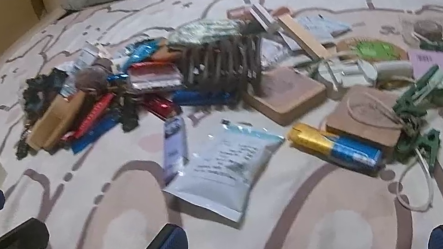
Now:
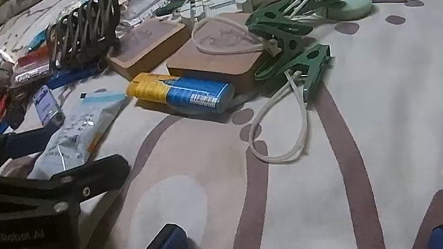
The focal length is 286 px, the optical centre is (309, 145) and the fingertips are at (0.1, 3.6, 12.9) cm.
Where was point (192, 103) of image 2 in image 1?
[355, 160]
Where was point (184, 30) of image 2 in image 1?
[325, 91]
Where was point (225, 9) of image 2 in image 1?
[358, 80]
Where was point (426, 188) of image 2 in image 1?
out of view
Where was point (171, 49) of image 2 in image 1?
[313, 103]
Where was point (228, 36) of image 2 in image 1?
[374, 111]
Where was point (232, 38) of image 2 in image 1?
[377, 113]
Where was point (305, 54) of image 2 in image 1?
[425, 135]
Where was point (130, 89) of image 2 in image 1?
[291, 135]
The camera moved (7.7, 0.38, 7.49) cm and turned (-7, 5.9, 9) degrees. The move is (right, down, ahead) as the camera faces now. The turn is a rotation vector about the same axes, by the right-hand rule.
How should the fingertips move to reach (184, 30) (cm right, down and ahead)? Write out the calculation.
In image 1: (325, 91)
Lens distortion: too large to triangulate
Depth: about 20.2 cm
Right of the camera: about -10.1 cm
Down from the camera: about -9.4 cm
Offset = (right, down, depth) - fingertips = (-10.1, -9.4, 20.2) - (0.1, 3.6, 12.9) = (-10.2, -13.0, 7.3) cm
Would the fingertips close on that exact spot? no
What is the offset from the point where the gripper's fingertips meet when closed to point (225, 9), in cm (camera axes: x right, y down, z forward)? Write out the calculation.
In image 1: (358, 80)
Lens distortion: too large to triangulate
Depth: about 21.0 cm
Right of the camera: about -6.9 cm
Down from the camera: about -11.3 cm
Offset = (right, down, depth) - fingertips = (-6.9, -11.3, 21.0) - (0.1, 3.6, 12.9) = (-7.0, -14.9, 8.1) cm
Would the fingertips close on that exact spot? no
